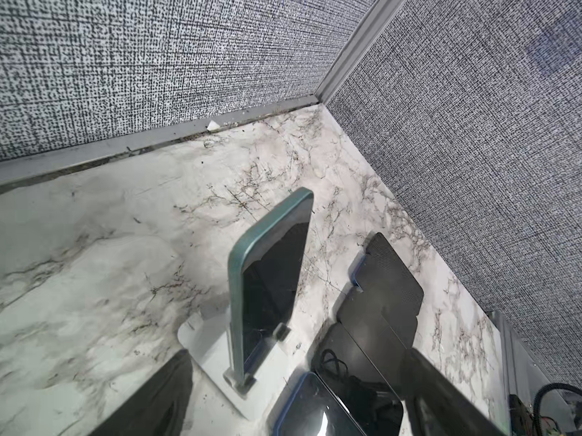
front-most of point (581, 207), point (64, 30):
point (64, 30)
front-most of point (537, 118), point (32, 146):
point (32, 146)
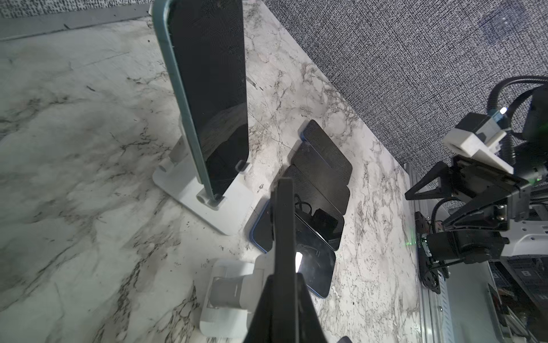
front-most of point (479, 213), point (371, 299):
point (479, 213)
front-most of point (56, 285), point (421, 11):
point (56, 285)
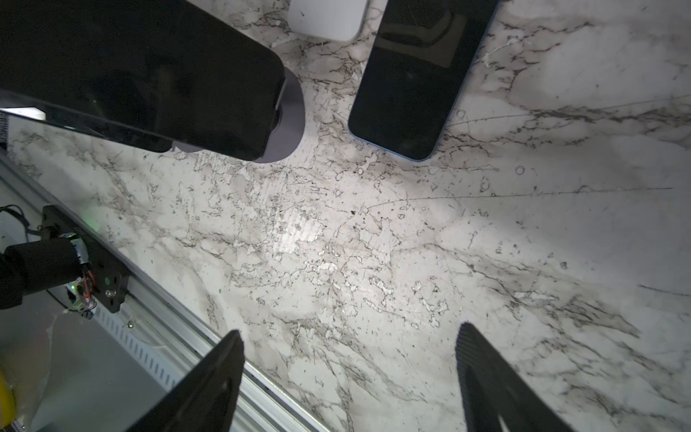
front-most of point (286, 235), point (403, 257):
point (403, 257)
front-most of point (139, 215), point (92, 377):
point (139, 215)
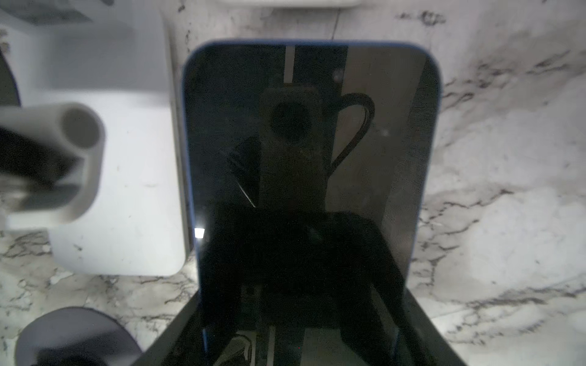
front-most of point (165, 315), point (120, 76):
point (120, 76)
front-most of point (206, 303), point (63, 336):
point (206, 303)
